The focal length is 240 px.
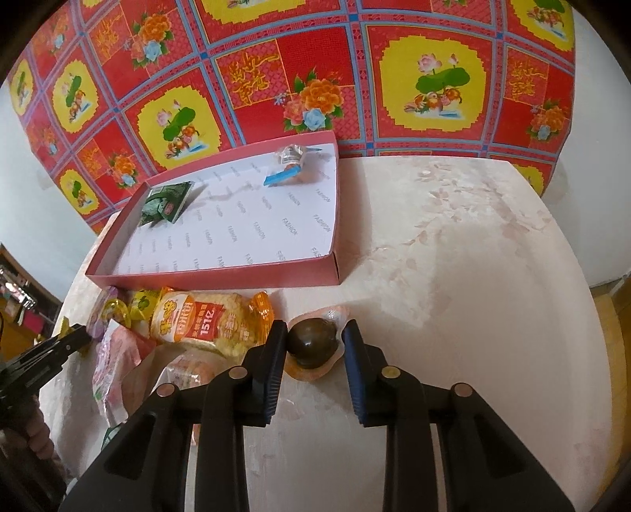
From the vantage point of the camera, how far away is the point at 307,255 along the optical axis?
0.579 ft

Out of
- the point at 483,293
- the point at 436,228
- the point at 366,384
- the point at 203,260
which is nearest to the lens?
the point at 366,384

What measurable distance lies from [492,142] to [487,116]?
1.47 inches

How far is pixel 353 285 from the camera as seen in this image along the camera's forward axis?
0.512ft

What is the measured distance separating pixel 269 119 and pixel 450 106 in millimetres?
196

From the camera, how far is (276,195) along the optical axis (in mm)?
227

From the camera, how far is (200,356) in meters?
0.116

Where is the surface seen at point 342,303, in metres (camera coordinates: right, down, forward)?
(0.016, 0.025, 0.150)

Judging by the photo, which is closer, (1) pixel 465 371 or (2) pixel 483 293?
(1) pixel 465 371

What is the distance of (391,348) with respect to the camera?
0.416ft

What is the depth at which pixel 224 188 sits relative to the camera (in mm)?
258

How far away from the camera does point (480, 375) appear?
0.335 ft

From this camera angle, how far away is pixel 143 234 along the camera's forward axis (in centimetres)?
24.5

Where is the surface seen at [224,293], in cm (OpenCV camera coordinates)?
(-6.0, 1.9, 14.9)

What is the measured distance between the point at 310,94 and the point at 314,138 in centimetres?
5.0

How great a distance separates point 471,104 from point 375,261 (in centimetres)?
21.0

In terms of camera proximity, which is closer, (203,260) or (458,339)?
(458,339)

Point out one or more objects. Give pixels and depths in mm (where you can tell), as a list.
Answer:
- orange cracker pack (201, 323): 134 mm
- clear orange-edged pack (314, 343)
- round table (473, 276): 138 mm
